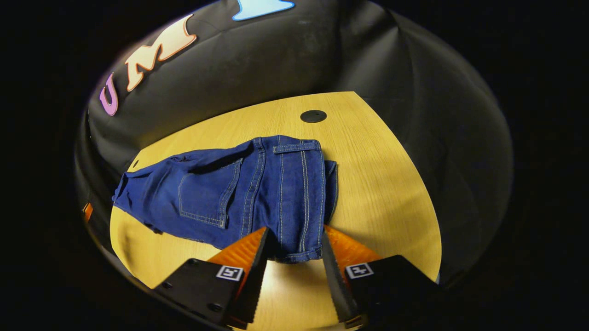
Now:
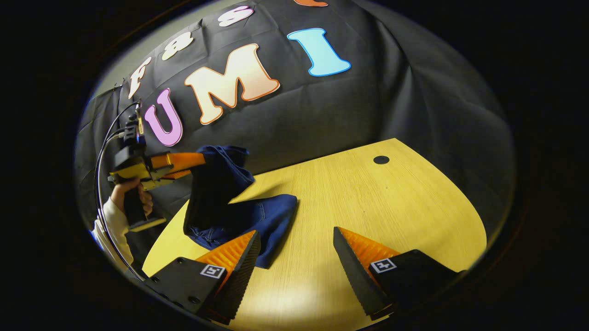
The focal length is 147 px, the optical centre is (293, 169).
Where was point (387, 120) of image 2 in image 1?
[346, 68]
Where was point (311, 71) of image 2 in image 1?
[236, 16]
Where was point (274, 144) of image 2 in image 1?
[188, 99]
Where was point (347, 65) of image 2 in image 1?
[288, 5]
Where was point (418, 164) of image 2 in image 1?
[370, 137]
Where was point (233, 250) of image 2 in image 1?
on the gripper
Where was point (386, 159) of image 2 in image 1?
[322, 116]
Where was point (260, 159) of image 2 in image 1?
[179, 118]
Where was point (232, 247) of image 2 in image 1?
on the gripper
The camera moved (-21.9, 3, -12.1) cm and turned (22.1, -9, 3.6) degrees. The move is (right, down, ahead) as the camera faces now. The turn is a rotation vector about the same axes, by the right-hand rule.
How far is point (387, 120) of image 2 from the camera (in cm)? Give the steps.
Match in image 1: (346, 68)
Lens distortion: too large to triangulate
Depth ≈ 53.1 cm
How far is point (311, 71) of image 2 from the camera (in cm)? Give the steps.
Match in image 1: (236, 16)
Lens distortion: too large to triangulate
Depth ≈ 43.5 cm
